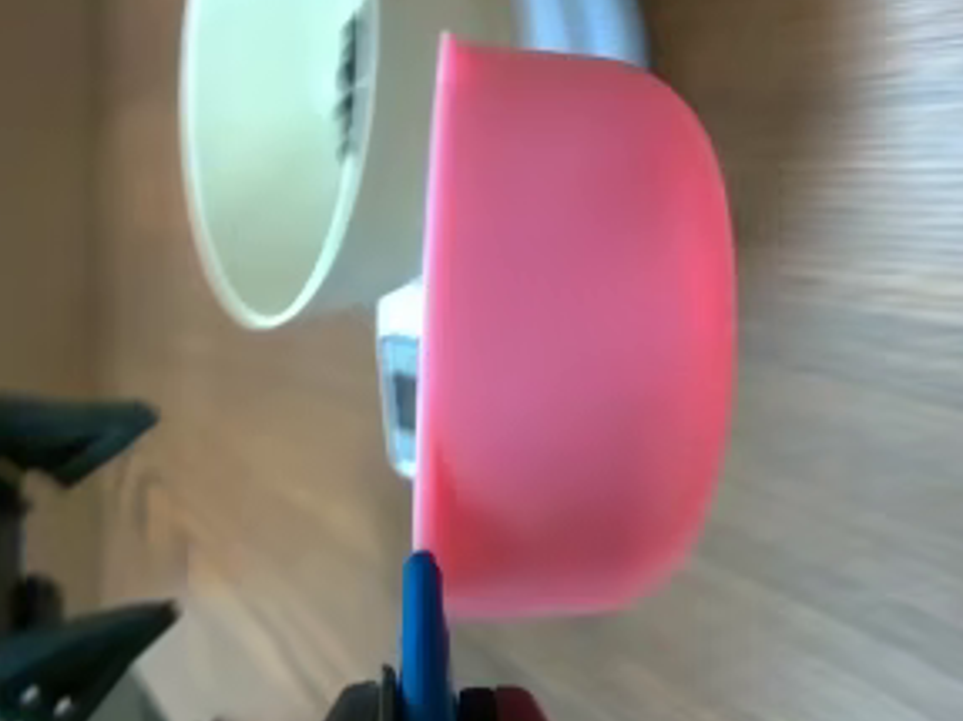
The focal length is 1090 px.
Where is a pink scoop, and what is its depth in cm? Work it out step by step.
Pixel: (578, 223)
Edge pixels: (569, 612), (586, 59)
Apparent size = √((586 - 569)² + (612 - 59)²) = 553 px
Physical size ≈ 6.4 cm
Distance = focal length × physical size / apparent size = 1090 × 6.4 / 553 = 12.6 cm
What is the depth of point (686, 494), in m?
0.121
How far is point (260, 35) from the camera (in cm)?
43.1
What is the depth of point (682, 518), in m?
0.122
